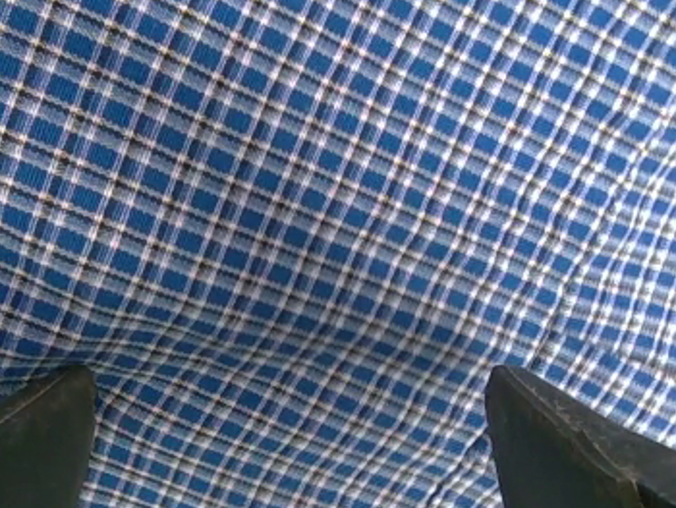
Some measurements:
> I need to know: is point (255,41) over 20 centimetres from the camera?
no
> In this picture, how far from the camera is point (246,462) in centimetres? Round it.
Looks like 15 centimetres.
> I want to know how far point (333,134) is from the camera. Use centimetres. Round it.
Point (333,134) sits about 14 centimetres away.
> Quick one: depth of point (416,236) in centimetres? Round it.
15 centimetres or so.
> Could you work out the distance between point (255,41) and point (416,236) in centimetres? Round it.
The distance is about 5 centimetres.
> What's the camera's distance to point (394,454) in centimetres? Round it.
It's roughly 16 centimetres from the lens.
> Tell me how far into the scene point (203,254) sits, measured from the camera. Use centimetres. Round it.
Close to 14 centimetres.
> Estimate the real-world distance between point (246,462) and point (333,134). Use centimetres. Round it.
Just about 7 centimetres.
